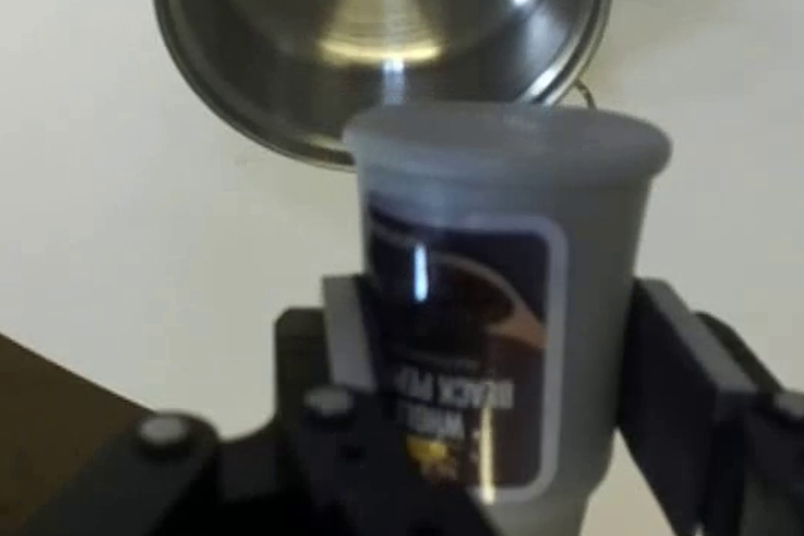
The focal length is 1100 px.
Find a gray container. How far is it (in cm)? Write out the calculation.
Pixel: (497, 333)
Edge pixels: (324, 301), (620, 361)
Apparent span = √((620 - 324)² + (361 - 301)²) = 302 px
Physical span ≈ 4.3 cm
Depth = focal length × physical span / apparent span = 1100 × 4.3 / 302 = 15.7 cm
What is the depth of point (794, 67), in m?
0.285
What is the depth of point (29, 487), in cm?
170.8
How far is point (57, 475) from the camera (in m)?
1.680
